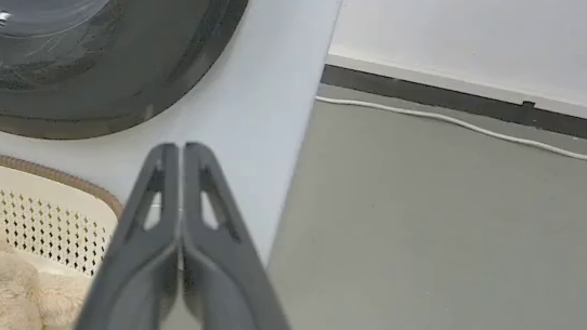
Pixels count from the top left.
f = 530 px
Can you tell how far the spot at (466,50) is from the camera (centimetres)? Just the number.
101.5
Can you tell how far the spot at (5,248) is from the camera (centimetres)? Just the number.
60.7
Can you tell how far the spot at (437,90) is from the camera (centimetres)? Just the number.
106.9
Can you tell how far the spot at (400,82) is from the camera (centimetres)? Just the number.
107.1
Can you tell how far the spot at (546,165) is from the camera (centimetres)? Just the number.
102.6
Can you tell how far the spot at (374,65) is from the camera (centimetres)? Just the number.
105.0
